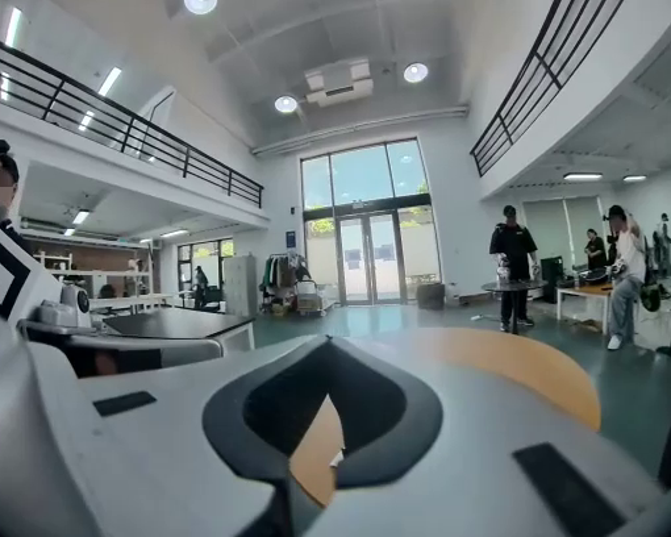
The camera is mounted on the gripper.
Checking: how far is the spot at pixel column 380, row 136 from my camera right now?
Its depth is about 425 cm.
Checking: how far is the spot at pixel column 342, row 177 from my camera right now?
Its depth is about 477 cm.
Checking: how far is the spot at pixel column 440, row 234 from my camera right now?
Its depth is about 403 cm.
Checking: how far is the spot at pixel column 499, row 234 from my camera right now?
Its depth is about 213 cm.
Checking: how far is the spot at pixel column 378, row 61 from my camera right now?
Its depth is about 288 cm.
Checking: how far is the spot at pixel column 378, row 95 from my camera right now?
Its depth is about 392 cm.
